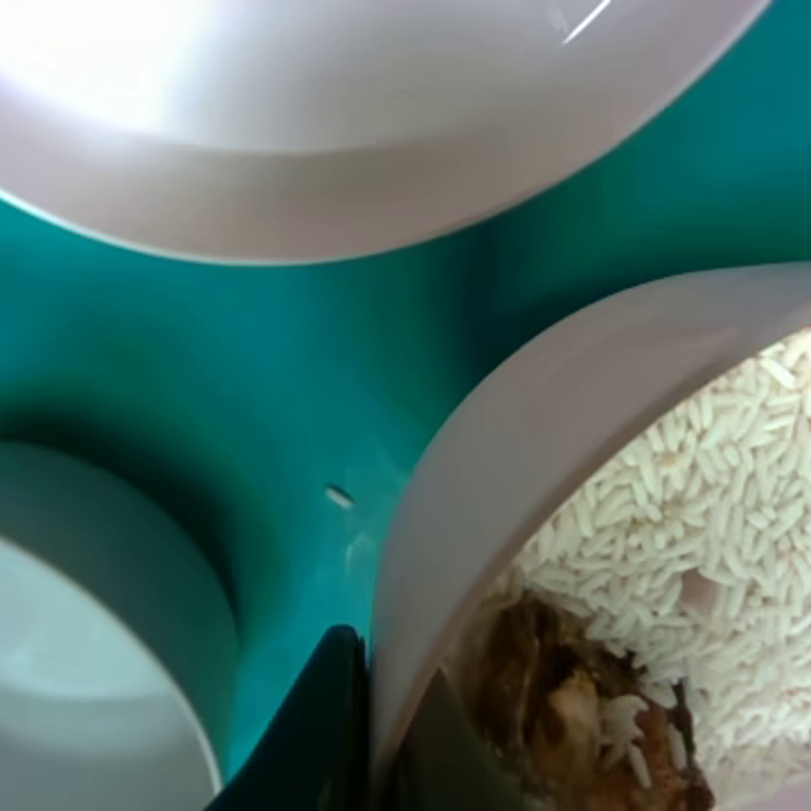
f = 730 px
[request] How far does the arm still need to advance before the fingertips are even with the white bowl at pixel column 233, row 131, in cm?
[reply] 6.9 cm
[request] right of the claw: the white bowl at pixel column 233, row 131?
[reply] no
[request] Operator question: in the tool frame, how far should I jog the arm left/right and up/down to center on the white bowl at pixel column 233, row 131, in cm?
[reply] left by 2.5 cm and up by 6.1 cm
